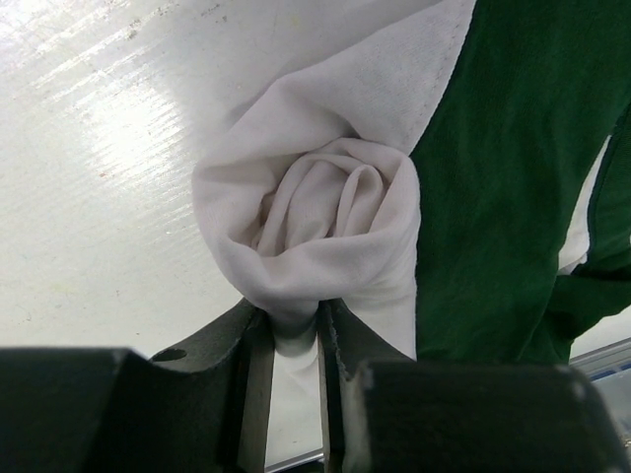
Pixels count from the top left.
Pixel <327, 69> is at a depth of 10.6 cm.
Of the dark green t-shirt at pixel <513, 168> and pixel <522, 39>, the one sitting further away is the dark green t-shirt at pixel <513, 168>.
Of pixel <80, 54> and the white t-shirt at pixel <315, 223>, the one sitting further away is the white t-shirt at pixel <315, 223>.
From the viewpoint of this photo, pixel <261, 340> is 10.8 cm away.
